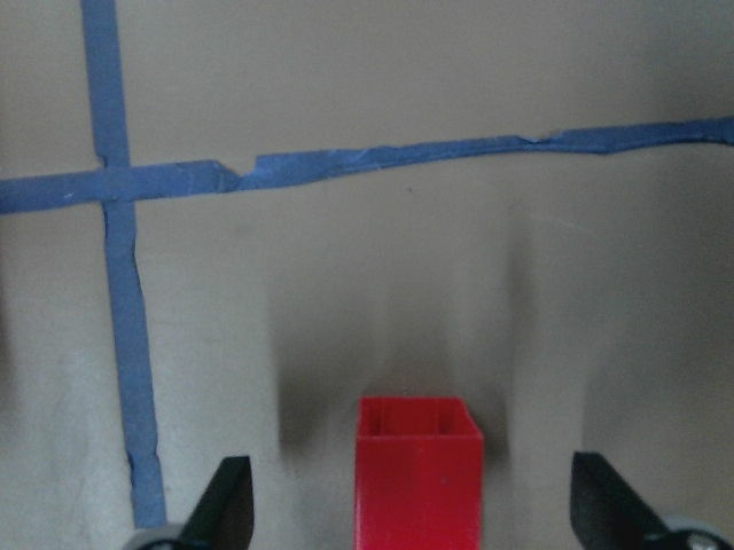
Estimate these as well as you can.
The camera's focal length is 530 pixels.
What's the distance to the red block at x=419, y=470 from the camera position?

12.9 cm

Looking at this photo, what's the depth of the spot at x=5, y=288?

15.8 cm

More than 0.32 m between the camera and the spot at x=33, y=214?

nope

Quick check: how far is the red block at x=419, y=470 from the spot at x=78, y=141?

13.4 cm

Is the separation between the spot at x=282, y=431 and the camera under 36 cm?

yep

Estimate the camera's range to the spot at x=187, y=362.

16.0 cm

